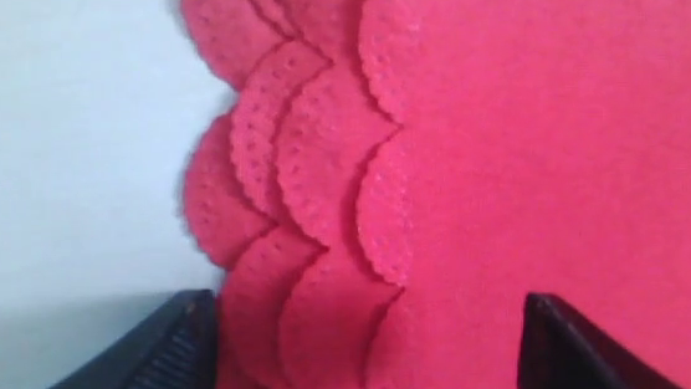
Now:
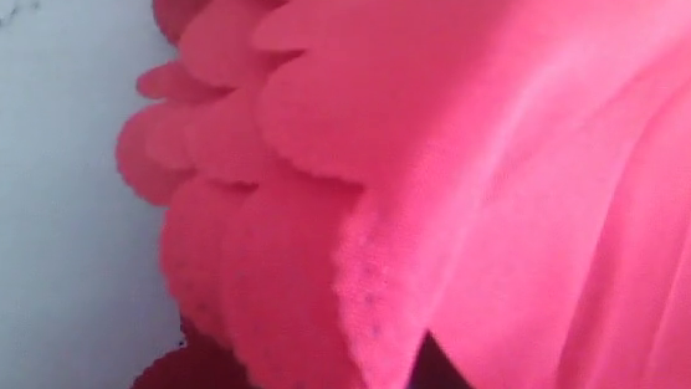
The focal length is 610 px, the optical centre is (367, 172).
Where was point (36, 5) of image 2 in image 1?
out of view
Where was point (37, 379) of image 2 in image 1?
out of view
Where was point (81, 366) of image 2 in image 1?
out of view
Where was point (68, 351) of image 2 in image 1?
out of view
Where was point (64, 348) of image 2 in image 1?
out of view
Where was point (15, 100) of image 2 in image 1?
out of view
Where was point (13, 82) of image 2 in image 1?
out of view
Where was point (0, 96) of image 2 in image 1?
out of view
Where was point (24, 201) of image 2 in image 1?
out of view
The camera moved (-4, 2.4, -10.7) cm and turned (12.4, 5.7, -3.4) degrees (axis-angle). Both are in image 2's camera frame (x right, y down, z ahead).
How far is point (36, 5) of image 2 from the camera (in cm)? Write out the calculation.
In image 1: out of view, so can't triangulate
Depth: about 17.2 cm
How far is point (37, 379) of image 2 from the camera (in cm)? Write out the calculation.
In image 1: out of view, so can't triangulate
Depth: about 18.5 cm
